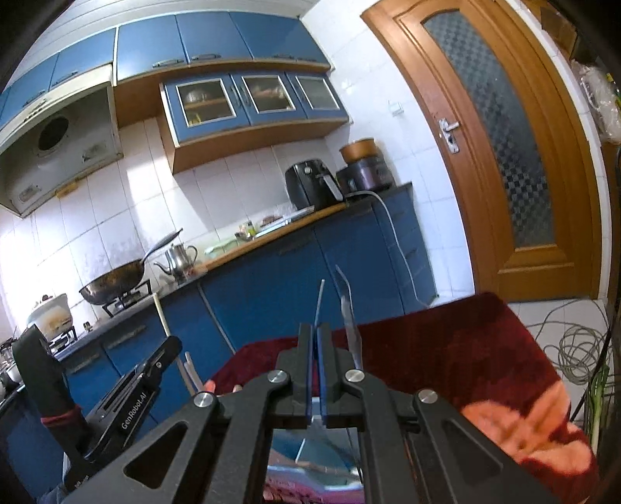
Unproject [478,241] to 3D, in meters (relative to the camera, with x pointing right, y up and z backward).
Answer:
(0.878, 0.145, -1.023)

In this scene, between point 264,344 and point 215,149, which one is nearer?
point 264,344

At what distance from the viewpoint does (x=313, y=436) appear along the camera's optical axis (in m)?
0.157

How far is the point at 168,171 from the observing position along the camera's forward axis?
1.016 m

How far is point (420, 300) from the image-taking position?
1.334 metres

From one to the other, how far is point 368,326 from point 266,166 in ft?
4.003

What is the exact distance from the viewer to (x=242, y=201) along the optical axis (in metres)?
1.248

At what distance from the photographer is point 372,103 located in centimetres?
116.8

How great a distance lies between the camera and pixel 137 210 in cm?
93.4

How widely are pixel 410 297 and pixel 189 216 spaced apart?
128.0 centimetres

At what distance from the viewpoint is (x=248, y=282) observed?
0.750 meters

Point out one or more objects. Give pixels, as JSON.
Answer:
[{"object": "pale tiled floor", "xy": [543, 310]}]

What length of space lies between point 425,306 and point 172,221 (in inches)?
60.54

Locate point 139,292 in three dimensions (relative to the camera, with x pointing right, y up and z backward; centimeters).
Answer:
(-67.6, -9.3, -75.7)

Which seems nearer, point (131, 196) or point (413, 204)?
point (131, 196)

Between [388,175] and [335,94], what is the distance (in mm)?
686

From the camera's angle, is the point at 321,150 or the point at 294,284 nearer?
the point at 294,284

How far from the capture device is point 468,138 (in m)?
0.822
